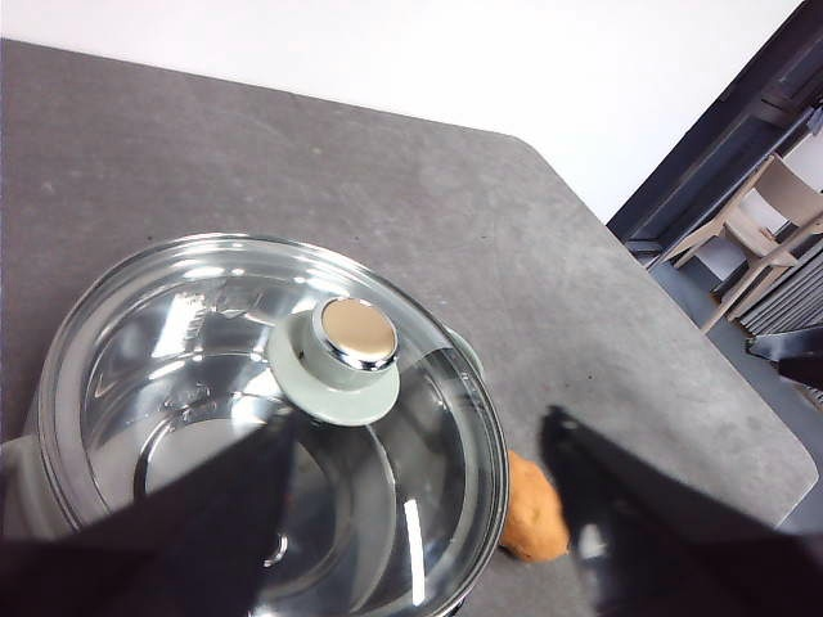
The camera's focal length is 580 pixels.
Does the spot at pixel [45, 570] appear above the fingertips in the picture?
no
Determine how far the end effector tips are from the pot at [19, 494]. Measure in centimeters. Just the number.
20.3
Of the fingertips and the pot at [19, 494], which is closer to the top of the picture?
the fingertips
